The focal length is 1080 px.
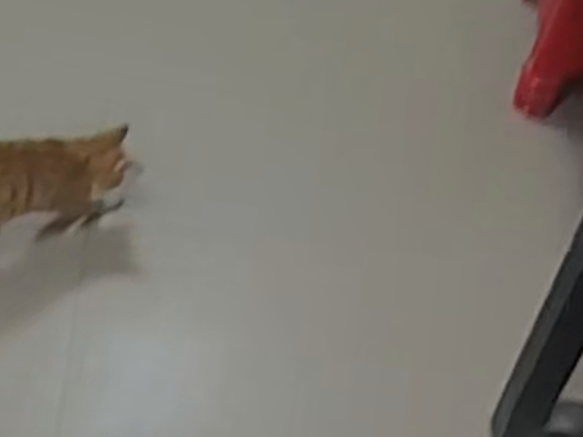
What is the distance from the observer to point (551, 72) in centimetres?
186.7

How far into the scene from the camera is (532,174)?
1.67 m

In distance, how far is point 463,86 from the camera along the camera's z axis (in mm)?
1990

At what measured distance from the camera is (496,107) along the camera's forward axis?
193.4 cm

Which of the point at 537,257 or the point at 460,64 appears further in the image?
the point at 460,64

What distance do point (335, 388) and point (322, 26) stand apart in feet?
2.80

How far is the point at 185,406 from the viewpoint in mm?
1514

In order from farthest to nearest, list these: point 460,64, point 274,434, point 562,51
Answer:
point 460,64 > point 562,51 > point 274,434

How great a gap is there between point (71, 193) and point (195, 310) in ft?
0.82

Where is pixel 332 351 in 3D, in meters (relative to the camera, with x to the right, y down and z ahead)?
(0.056, 0.185, 1.506)

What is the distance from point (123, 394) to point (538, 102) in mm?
868

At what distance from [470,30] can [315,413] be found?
0.91m

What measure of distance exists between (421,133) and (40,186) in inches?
23.51

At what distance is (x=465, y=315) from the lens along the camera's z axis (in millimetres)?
1497

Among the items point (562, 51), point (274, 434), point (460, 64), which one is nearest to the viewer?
point (274, 434)

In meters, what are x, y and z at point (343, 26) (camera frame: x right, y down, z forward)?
(0.098, -0.364, 2.082)

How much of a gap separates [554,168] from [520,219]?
0.17 meters

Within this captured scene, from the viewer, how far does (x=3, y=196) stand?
58.04 inches

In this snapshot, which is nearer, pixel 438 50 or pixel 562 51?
pixel 562 51

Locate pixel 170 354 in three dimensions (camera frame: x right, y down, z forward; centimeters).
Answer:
(-17.5, 19.7, 155.0)

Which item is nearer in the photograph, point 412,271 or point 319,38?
point 412,271

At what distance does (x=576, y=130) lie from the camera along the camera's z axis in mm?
1861

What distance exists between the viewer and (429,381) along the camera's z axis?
4.895ft
